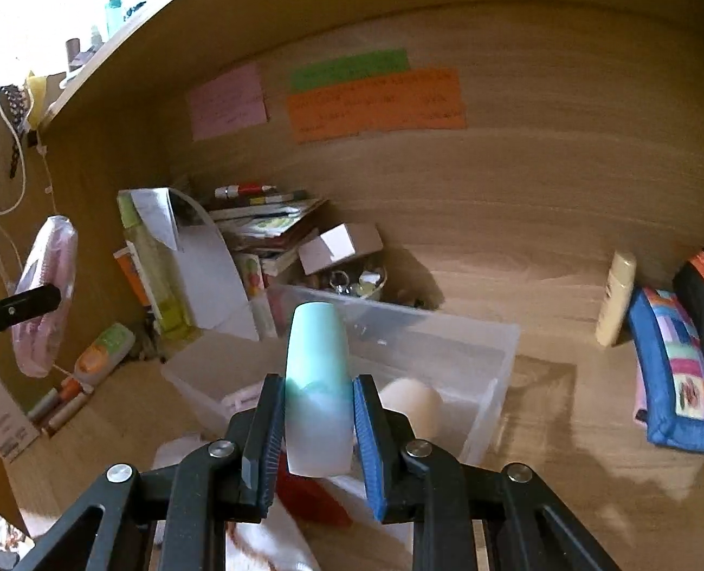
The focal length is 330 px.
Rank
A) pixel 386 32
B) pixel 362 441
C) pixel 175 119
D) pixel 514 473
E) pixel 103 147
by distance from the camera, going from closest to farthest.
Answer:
1. pixel 514 473
2. pixel 362 441
3. pixel 386 32
4. pixel 103 147
5. pixel 175 119

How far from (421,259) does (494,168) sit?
138mm

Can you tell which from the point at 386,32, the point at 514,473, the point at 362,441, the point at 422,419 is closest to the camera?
the point at 514,473

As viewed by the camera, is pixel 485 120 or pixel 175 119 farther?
pixel 175 119

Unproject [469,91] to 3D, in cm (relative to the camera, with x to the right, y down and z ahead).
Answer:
(11.9, -18.9, 27.3)

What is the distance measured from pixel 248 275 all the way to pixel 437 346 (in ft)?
0.717

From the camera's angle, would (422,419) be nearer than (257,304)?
Yes

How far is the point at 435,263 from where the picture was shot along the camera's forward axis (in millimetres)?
383

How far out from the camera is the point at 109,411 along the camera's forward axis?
29.8 cm

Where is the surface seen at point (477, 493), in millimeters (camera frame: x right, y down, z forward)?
(32, 49, 65)

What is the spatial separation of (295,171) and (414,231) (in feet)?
0.539

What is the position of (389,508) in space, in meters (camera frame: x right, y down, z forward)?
(0.010, 0.048, 0.061)

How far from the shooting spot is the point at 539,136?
26.4 centimetres

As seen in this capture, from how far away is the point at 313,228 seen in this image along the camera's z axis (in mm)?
397

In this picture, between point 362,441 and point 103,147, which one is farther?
point 103,147

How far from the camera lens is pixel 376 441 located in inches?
3.16

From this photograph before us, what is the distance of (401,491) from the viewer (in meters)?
0.065

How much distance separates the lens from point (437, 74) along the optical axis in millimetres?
276

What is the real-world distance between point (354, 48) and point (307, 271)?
0.256 metres

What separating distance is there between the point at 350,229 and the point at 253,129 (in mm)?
196

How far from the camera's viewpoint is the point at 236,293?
36.8 cm

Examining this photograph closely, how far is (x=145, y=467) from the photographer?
0.758ft

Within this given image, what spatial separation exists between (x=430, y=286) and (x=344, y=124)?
0.214 meters
